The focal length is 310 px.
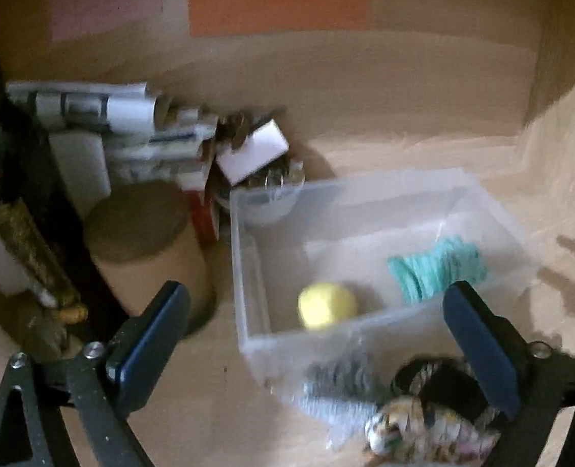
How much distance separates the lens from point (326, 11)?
28.5 cm

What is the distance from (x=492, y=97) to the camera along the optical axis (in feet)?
1.234

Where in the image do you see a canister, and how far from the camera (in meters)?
(148, 249), 0.190 meters

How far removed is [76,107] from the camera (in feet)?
0.632

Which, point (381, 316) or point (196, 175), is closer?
point (381, 316)

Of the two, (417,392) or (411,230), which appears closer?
(417,392)

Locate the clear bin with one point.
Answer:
(496,204)

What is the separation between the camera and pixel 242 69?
1.045ft

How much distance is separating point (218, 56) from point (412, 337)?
1.116 ft

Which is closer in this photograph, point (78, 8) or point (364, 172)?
point (78, 8)

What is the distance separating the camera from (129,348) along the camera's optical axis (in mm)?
73

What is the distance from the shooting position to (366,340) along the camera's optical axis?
201mm

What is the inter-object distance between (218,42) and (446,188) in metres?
0.309

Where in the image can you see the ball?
[328,305]

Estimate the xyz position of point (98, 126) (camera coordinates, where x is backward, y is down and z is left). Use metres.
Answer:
(-0.211, -0.081, 0.157)

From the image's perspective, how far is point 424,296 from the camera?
26.0 cm

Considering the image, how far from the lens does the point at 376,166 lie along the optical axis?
430 mm

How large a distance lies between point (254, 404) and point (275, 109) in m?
0.315

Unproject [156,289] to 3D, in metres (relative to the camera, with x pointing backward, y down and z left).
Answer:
(-0.210, 0.042, 0.095)

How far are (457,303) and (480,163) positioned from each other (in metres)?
0.479
